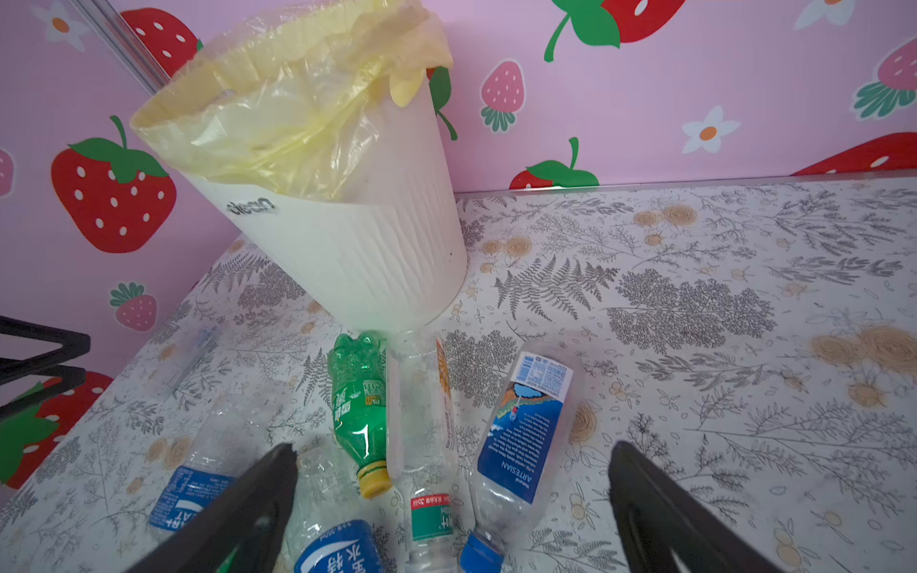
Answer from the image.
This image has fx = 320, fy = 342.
Tell the distance of the fingers tips to the green bottle at <358, 355>. Measure in centimeters. Answer in JSON.
=> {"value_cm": 29}
Is it a move to the right to line the TCP up with the blue-capped bottle at <520, 448>? Answer in JSON.
=> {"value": true}
What advance is still needed to bring the fingertips level with the blue-capped bottle at <520, 448>, in centimeters? Answer in JSON.
=> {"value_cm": 11}
